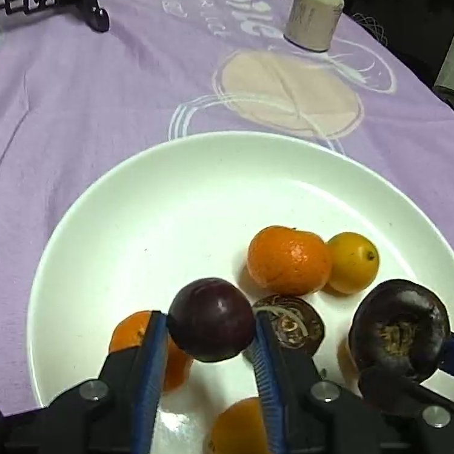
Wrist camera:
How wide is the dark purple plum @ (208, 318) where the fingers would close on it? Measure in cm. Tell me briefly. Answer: 2.6 cm or so.
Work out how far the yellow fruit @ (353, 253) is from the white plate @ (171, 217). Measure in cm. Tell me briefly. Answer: Approximately 10.7 cm.
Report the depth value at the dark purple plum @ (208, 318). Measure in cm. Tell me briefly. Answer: 10.7 cm from the camera.
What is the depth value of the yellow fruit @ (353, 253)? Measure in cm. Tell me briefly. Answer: 19.2 cm or so.
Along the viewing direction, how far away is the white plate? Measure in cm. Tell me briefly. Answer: Depth: 22.1 cm.
